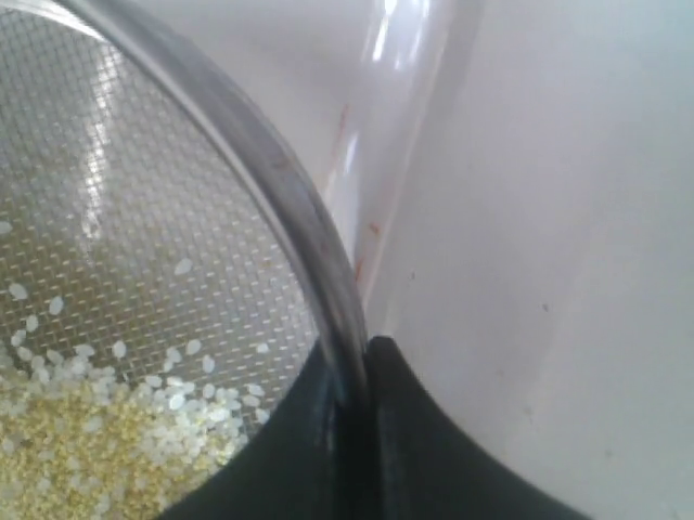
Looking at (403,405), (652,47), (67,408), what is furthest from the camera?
(67,408)

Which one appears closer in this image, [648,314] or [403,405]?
[403,405]

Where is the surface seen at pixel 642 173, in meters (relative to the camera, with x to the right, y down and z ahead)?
(0.071, -0.015, 0.129)

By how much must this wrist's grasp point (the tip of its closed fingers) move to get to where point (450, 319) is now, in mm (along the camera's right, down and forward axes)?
(27, -11, 27)

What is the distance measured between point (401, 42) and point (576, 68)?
0.04 meters

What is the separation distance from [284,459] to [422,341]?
8.4cm

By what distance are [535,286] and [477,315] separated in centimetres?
1.7

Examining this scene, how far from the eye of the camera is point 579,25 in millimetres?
123

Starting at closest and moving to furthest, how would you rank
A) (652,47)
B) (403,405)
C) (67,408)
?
(403,405), (652,47), (67,408)

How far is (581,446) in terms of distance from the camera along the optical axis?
0.500 feet

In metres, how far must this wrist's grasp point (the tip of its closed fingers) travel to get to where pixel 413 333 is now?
0.04

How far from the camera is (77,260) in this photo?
13.7 centimetres

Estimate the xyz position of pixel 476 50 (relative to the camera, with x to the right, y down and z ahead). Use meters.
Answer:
(0.031, -0.044, 0.127)

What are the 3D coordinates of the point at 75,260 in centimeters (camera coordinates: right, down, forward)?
(-6.9, 0.6, 13.7)

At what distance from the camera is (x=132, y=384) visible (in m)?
0.14

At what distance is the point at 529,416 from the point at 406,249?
0.197 feet

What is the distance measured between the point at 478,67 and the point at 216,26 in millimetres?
65

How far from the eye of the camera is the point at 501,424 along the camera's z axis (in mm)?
154

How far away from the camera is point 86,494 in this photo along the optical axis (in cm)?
14.3

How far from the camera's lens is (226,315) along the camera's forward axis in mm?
135

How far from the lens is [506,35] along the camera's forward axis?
4.94 inches

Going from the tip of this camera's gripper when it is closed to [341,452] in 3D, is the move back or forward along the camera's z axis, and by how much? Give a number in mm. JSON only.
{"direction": "back", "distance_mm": 44}

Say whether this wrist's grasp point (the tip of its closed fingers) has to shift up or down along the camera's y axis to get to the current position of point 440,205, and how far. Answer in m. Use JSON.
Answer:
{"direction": "up", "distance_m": 0.042}

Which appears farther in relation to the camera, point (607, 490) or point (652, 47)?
point (607, 490)

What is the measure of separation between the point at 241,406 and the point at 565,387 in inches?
3.45

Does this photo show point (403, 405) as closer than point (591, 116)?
Yes

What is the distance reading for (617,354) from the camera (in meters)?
0.14
